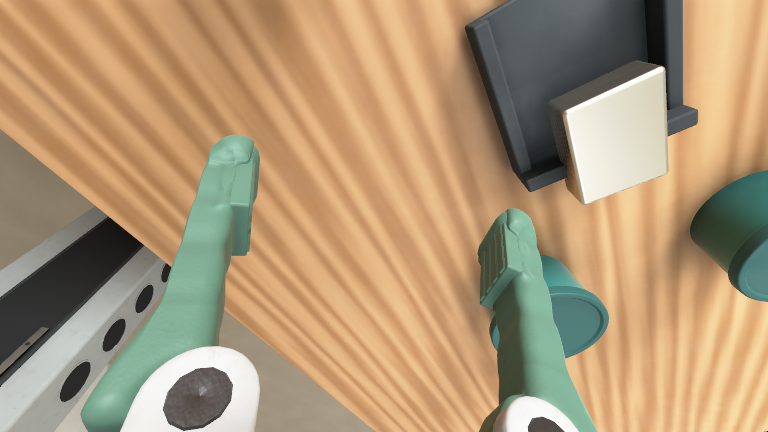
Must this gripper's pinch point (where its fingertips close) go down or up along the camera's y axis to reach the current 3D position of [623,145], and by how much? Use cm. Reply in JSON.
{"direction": "up", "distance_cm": 3.8}

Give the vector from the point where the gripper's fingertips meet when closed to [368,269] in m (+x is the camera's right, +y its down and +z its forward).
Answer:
(-0.015, 0.063, 0.193)

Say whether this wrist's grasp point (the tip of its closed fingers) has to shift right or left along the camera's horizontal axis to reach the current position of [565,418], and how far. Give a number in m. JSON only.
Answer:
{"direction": "right", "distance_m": 0.040}

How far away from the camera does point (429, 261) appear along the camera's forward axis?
321mm

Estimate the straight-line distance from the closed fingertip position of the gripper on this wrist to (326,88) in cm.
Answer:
13.3

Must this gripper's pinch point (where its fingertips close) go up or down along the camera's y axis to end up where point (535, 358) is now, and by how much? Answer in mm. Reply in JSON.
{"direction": "down", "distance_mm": 43}

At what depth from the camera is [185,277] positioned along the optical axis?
0.068 m

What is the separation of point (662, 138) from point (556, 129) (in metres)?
0.060

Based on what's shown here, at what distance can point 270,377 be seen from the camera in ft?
6.009

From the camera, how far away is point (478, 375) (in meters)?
0.441

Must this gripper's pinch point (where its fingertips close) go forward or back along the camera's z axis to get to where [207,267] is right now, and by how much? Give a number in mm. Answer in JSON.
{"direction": "back", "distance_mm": 64}

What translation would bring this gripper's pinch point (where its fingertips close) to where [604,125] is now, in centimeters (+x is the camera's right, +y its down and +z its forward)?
(13.5, -4.8, 5.1)

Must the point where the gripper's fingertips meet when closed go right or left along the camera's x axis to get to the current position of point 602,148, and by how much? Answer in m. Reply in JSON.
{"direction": "right", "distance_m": 0.139}

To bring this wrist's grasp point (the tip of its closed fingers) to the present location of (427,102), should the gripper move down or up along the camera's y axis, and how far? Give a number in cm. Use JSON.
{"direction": "up", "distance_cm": 7.9}

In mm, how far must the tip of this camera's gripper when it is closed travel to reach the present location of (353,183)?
140

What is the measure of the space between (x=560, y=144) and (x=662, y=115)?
5.4 centimetres

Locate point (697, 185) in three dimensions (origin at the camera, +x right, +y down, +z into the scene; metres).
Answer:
(0.272, -0.027, 0.269)

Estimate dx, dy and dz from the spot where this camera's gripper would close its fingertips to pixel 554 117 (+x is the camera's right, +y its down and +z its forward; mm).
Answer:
(111, -57, 63)

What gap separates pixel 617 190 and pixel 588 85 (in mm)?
74

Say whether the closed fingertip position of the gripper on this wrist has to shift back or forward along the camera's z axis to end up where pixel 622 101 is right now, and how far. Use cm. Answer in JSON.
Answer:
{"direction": "forward", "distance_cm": 4.3}
